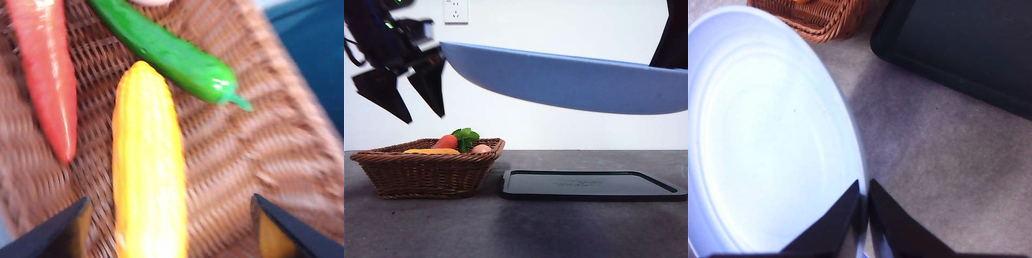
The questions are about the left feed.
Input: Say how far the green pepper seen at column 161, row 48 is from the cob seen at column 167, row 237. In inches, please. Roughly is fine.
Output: around 5 in
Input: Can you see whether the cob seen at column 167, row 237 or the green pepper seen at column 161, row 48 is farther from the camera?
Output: the green pepper
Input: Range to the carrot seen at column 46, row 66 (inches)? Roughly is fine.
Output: around 8 in
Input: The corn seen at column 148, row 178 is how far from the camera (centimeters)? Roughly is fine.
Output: around 18 cm
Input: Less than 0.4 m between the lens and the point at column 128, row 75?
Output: yes
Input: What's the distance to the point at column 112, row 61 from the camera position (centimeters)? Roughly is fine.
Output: around 24 cm
